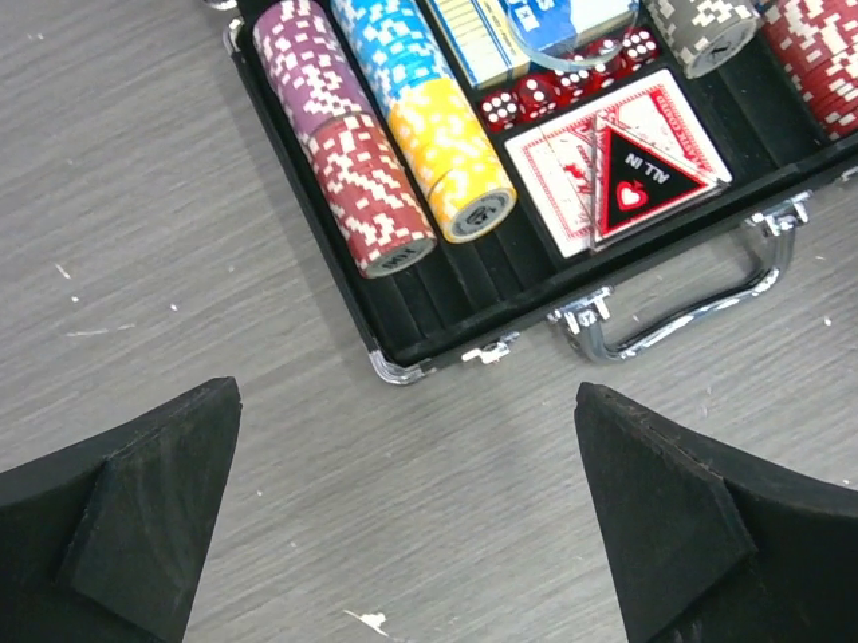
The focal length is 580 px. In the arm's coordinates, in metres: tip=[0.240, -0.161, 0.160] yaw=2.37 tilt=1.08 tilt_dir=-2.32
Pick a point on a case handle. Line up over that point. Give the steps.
Case handle: at (583, 315)
Spot straight below the gripper: (420, 418)
Gap right in the picture ≈ 0.076 m
Gap up in the picture ≈ 0.045 m
Picture right, in the arm's axes = (cos(yaw), sin(yaw)) = (cos(2.37), sin(2.37)) = (-0.717, 0.697)
Picture up, in the arm's axes = (-sin(yaw), cos(yaw)) = (-0.697, -0.717)
Move = gap right × picture right + gap up × picture up = 0.076 × (-0.717, 0.697) + 0.045 × (-0.697, -0.717) = (-0.086, 0.021) m
New position = tip + move = (0.240, -0.161) + (-0.086, 0.021) = (0.154, -0.140) m
Distance to move = √((-0.086)² + 0.021²) = 0.089 m
Lined up before the move (within 0.02 m)? 0.089 ≥ 0.02, so no
